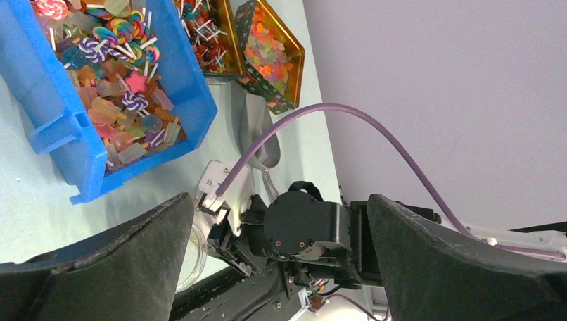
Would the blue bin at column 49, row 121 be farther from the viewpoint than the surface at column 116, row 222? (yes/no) no
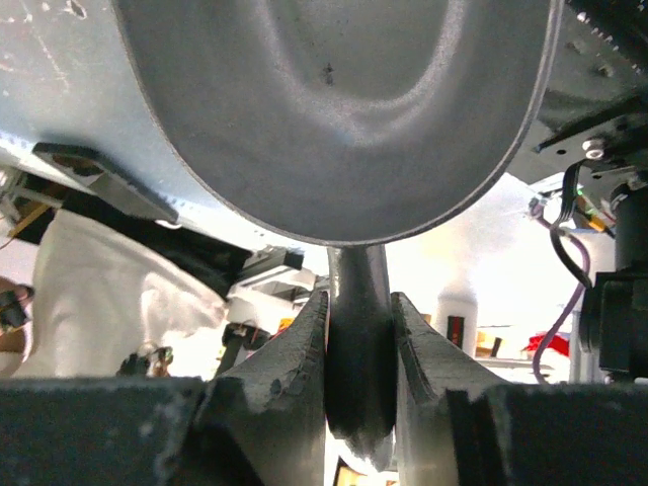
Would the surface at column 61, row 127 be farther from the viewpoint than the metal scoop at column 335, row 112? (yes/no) yes
